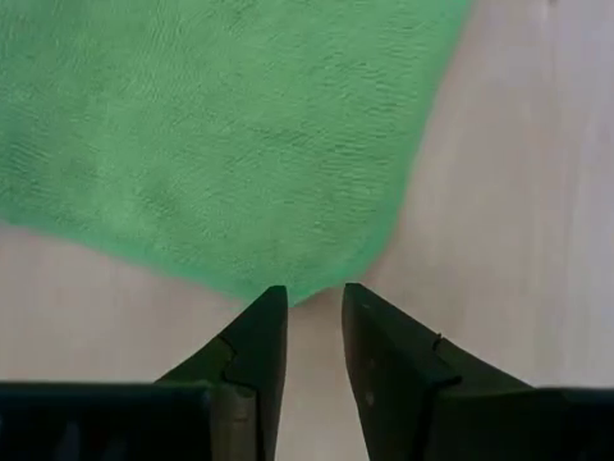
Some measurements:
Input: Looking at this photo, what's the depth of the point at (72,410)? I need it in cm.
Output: 3.3 cm
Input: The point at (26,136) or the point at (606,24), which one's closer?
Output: the point at (26,136)
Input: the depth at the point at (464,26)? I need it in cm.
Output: 15.5 cm
